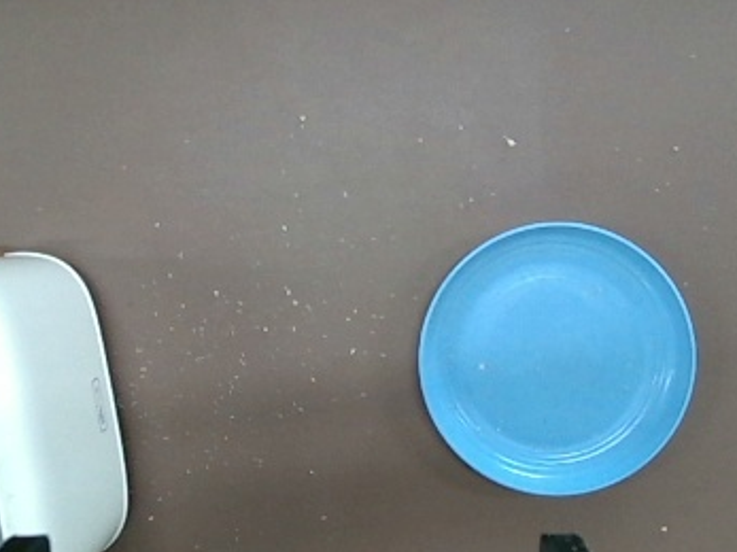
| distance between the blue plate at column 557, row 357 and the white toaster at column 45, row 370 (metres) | 0.354 |
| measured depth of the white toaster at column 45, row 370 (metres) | 0.500 |
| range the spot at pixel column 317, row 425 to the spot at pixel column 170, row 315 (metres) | 0.138 |
